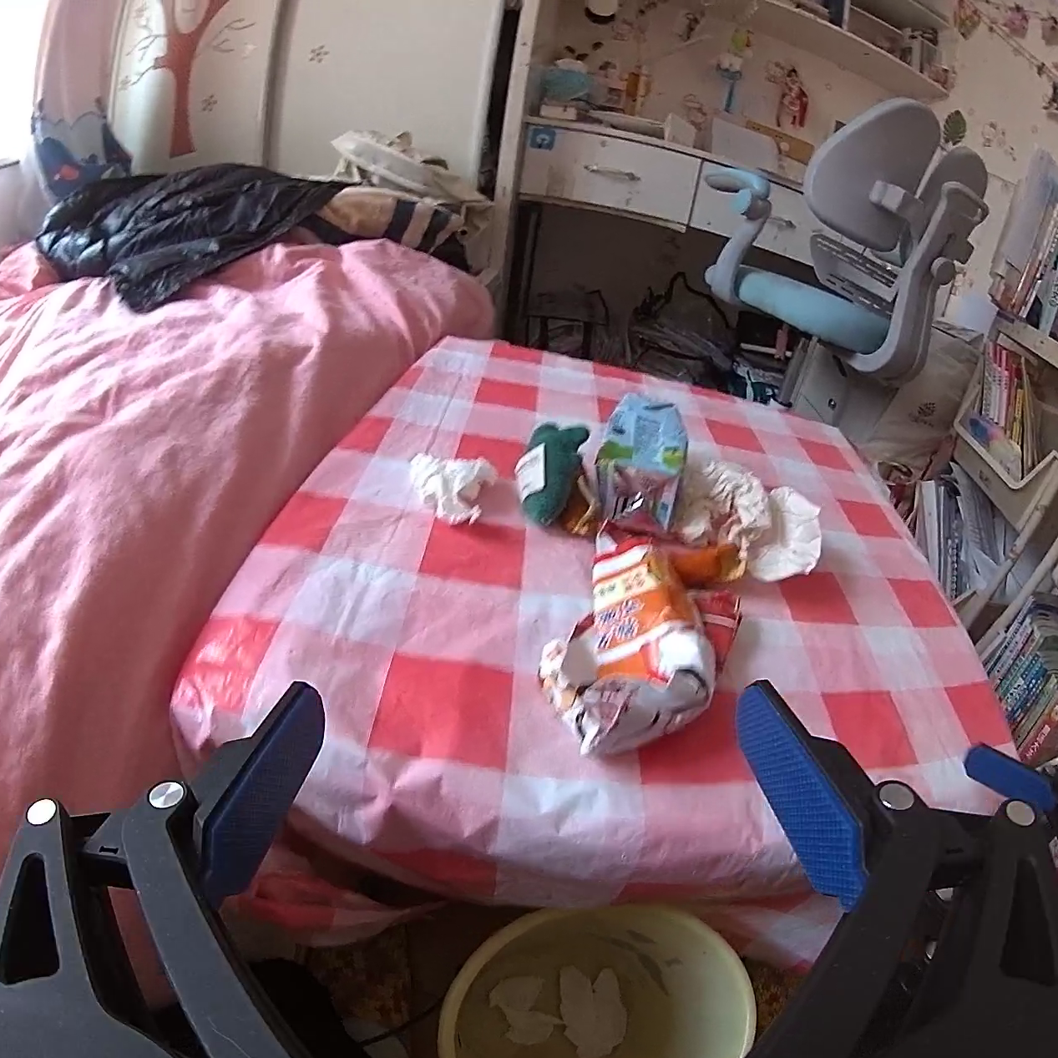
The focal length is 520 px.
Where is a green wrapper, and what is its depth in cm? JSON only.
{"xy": [549, 485], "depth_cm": 31.0}
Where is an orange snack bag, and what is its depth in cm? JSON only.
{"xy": [634, 660], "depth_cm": 22.6}
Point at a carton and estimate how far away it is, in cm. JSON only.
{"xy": [644, 473], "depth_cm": 30.1}
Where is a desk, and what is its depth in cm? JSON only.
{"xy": [446, 693], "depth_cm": 21.5}
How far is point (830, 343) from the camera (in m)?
0.731
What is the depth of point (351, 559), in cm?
27.0
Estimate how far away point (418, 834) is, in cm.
18.1
